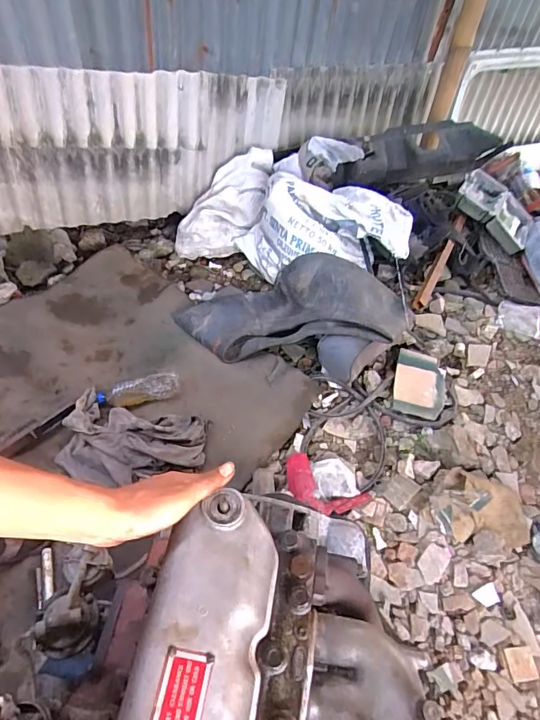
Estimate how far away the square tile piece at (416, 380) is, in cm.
141.0
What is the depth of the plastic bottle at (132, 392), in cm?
128.3
